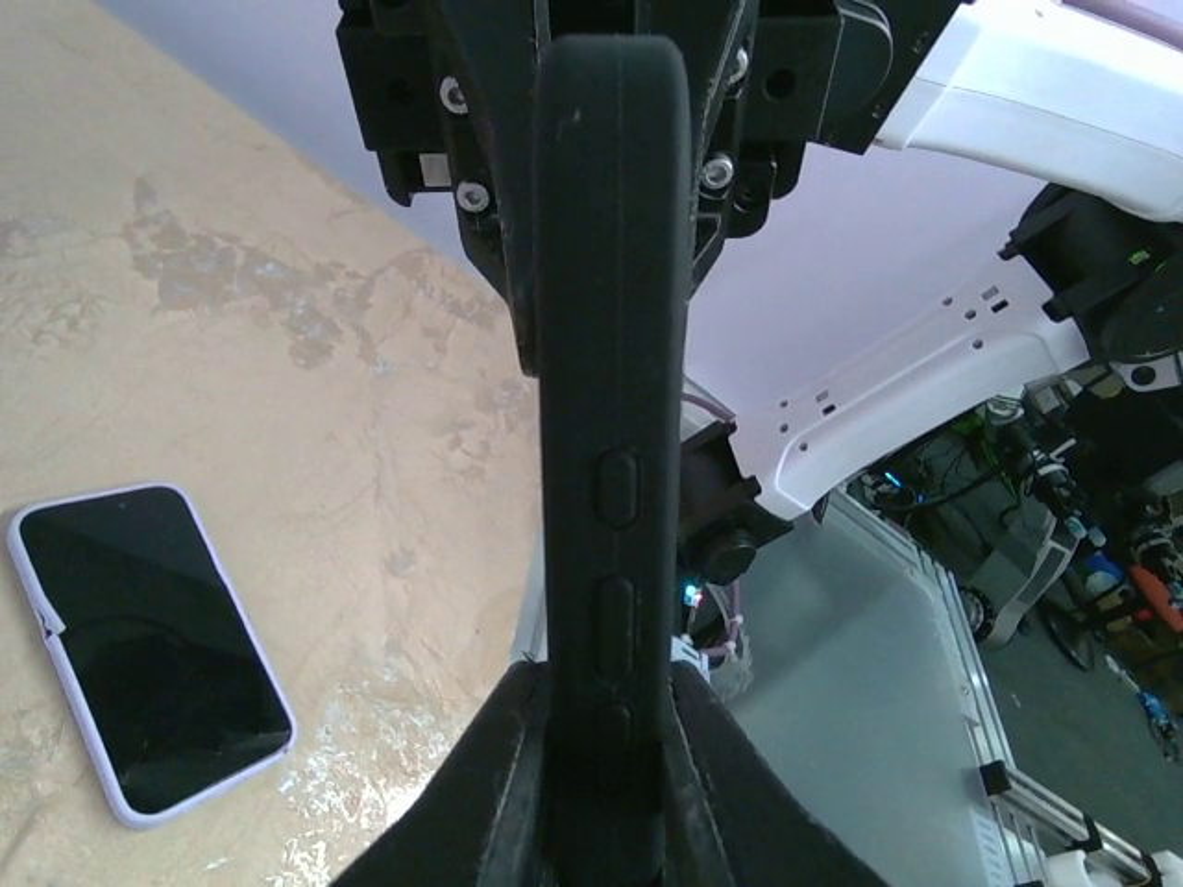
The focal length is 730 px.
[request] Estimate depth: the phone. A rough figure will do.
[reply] approx. 310 millimetres
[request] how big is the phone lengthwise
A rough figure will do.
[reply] approx. 150 millimetres
